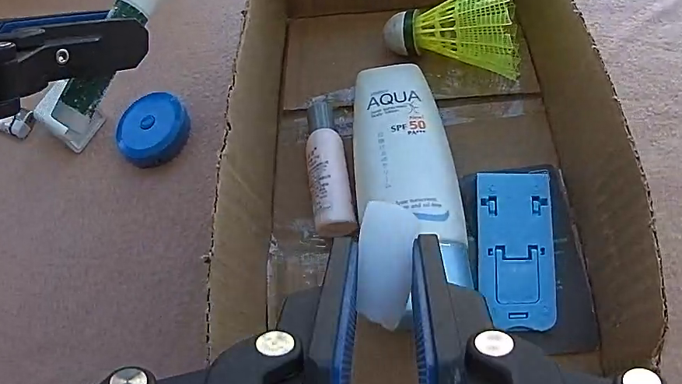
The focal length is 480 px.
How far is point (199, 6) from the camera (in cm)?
34.4
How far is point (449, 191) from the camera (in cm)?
21.0
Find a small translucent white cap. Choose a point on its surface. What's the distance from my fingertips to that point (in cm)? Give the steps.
Where the fingertips would meet: at (387, 260), depth ≈ 12.9 cm
Small translucent white cap: at (384, 265), depth ≈ 12.1 cm
Ahead = object depth - fingertip depth = 12.1 - 12.9 = -0.8 cm
Right of the fingertips ≈ -0.1 cm
Down from the fingertips ≈ -0.1 cm
Distance = sqrt(ahead^2 + right^2 + down^2) = sqrt((-0.8)^2 + (-0.1)^2 + (-0.1)^2) = 0.8 cm
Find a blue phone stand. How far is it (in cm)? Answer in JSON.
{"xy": [516, 241], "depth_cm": 21.2}
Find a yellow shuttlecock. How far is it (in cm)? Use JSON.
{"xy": [470, 31], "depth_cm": 24.8}
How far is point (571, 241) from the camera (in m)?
0.220
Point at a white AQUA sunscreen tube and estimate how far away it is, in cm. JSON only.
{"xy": [403, 156], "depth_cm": 22.1}
